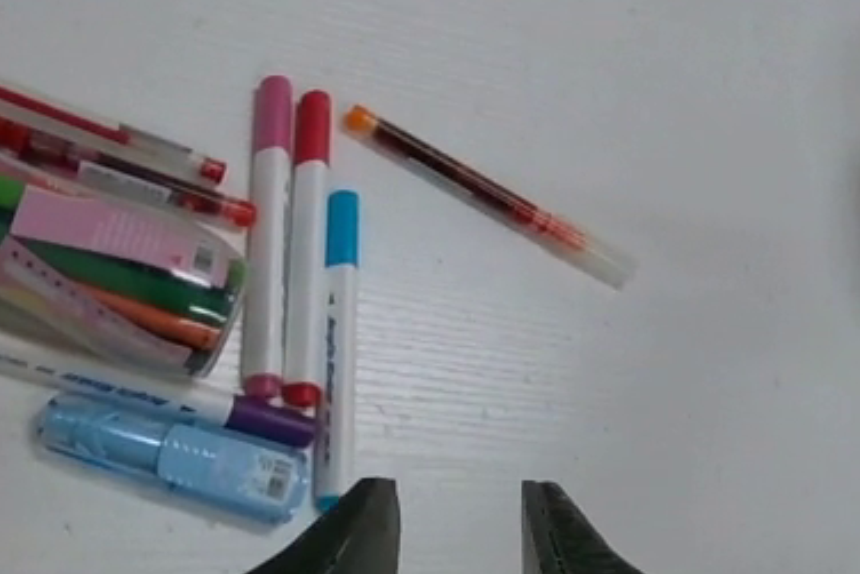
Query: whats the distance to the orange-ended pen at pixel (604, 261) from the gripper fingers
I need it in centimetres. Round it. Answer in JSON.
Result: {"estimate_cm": 26}
